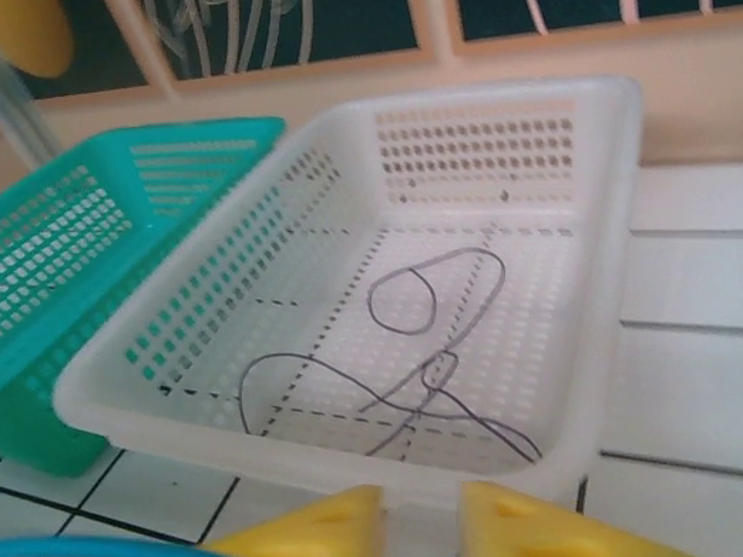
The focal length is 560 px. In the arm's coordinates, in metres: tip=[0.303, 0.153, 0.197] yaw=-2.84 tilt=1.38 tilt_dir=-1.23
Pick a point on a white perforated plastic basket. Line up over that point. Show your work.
White perforated plastic basket: at (604, 285)
Where the gripper would land: below the picture
Error right in the picture ≈ 0.066 m
Error up in the picture ≈ 0.145 m
Picture right, in the arm's axes = (cos(yaw), sin(yaw)) = (cos(-2.84), sin(-2.84)) = (-0.955, -0.297)
Picture up, in the arm's axes = (-sin(yaw), cos(yaw)) = (0.297, -0.955)
Move = error right * picture right + error up * picture up = 0.066 * (-0.955, -0.297) + 0.145 * (0.297, -0.955) = (-0.020, -0.158) m
Goal = tip + move = (0.303, 0.153) + (-0.020, -0.158) = (0.283, -0.005) m
Length of the move = sqrt((-0.020)^2 + (-0.158)^2) = 0.159 m
Lined up before the move (within 0.02 m)? 0.159 >= 0.02, so no
